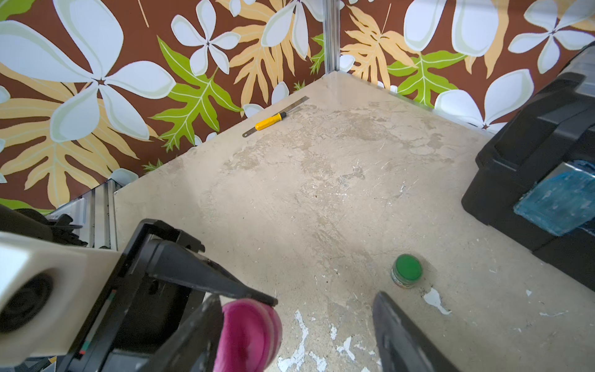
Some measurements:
In this image, the depth of the small green-lidded jar at pixel [406, 272] is roughly 265 mm.
Measured sideways from the fingers, the position of the small green-lidded jar at pixel [406, 272] is 138 mm right.
